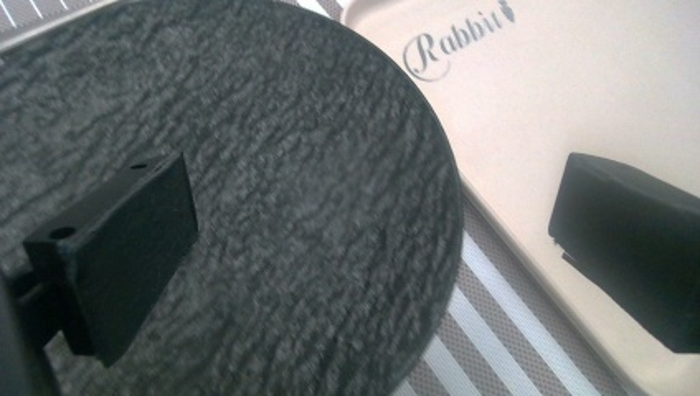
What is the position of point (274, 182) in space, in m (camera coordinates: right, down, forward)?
(-0.034, -0.007, 0.160)

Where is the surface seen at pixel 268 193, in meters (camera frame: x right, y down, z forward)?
(-0.036, -0.002, 0.158)

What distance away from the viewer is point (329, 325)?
0.136 meters

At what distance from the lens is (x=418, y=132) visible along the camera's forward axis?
0.172 meters

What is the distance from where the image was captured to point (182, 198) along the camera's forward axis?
0.081 metres

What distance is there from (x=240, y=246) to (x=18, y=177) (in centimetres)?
9.2

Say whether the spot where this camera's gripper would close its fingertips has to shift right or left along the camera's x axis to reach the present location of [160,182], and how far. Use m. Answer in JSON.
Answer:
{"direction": "left", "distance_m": 0.043}

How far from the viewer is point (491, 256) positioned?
0.176 meters

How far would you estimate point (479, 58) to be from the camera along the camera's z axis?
0.221 m

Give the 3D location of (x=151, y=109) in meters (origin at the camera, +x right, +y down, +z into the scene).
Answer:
(-0.091, -0.041, 0.164)

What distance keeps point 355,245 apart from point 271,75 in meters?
0.095

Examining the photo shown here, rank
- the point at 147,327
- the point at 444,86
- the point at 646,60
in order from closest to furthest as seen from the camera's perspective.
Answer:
the point at 147,327 → the point at 444,86 → the point at 646,60

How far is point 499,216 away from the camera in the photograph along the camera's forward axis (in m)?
0.181

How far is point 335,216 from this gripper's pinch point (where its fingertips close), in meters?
0.051

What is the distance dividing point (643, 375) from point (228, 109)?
0.227 meters

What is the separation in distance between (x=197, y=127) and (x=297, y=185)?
0.054m

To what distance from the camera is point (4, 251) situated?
13.2 cm

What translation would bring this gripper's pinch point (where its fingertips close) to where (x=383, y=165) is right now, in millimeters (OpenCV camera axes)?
(11, -10, 58)

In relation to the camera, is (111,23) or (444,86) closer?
(111,23)

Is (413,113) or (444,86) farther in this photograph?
(444,86)

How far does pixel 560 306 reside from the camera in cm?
16.8

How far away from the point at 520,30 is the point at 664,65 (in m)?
0.105

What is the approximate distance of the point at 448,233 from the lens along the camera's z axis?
0.503ft

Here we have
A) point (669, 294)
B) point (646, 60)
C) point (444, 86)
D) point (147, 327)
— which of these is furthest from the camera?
point (646, 60)

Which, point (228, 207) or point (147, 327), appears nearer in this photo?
point (147, 327)

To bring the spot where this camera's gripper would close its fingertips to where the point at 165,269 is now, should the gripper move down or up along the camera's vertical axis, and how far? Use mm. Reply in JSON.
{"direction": "down", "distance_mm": 20}

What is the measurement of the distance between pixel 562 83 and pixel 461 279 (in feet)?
0.484
